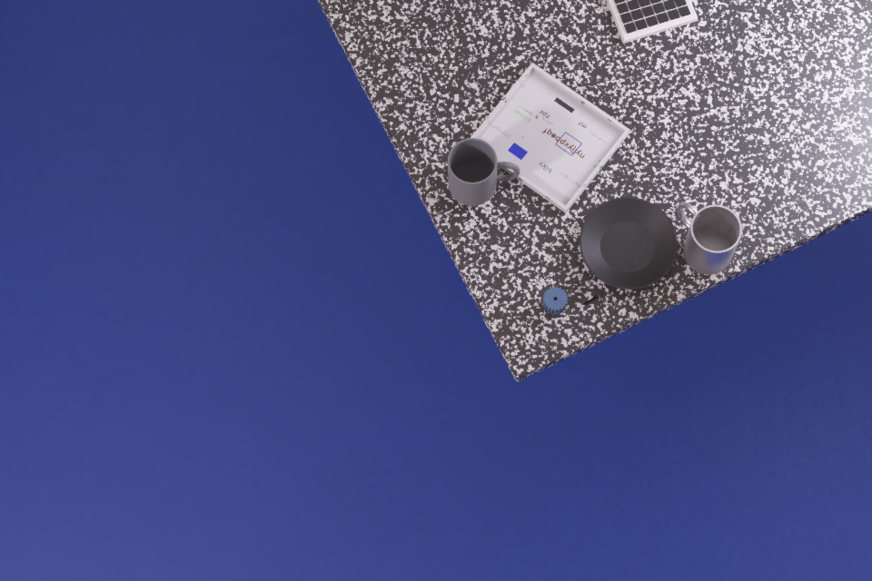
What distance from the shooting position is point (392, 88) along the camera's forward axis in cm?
288.9

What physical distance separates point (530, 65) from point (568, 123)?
117mm

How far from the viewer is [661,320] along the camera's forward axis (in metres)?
3.701

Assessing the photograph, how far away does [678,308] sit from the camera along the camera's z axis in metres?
3.708

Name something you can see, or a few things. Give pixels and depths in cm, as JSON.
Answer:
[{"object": "gear", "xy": [555, 300], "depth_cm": 275.0}]

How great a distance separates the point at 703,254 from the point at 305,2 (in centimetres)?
154.8

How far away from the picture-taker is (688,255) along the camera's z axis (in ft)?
9.036

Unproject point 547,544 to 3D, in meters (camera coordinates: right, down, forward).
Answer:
(0.226, 0.515, 3.561)

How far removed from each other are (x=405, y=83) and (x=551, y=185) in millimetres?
299

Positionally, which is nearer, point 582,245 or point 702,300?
point 582,245

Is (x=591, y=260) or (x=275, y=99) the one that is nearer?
(x=591, y=260)

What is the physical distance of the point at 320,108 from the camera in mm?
3866

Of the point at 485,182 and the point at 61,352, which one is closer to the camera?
the point at 485,182

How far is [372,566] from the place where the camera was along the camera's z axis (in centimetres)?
355.5

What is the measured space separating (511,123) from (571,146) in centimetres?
10.5

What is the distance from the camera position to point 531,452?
3.620 m

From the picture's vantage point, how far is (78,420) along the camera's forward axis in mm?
3660

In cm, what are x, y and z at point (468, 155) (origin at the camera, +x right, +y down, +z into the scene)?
(5.2, -21.6, 281.5)
